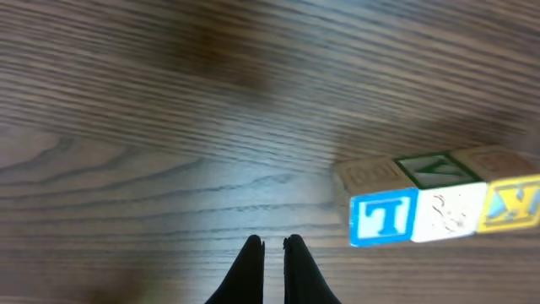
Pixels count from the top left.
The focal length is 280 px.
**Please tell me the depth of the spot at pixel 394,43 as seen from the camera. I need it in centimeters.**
11.9 cm

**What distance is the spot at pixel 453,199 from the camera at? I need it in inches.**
4.8 in

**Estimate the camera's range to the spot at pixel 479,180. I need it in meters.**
0.120 m

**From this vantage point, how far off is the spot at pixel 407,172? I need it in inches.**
5.2 in

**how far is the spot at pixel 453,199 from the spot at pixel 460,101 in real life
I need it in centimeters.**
4.9 cm

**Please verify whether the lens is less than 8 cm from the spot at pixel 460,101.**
Nope

